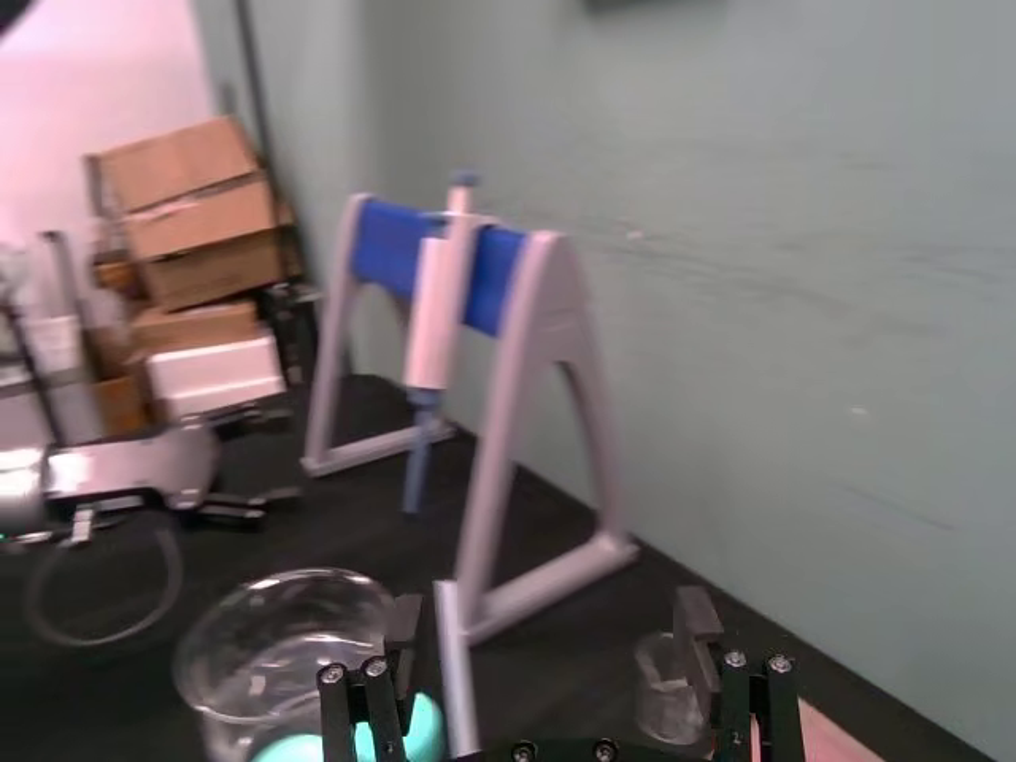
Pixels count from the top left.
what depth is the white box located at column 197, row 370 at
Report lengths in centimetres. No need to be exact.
~166 cm
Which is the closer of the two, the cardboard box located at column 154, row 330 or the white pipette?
the white pipette
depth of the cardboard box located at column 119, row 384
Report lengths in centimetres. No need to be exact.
~203 cm
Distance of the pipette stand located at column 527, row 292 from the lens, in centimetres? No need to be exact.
~37 cm
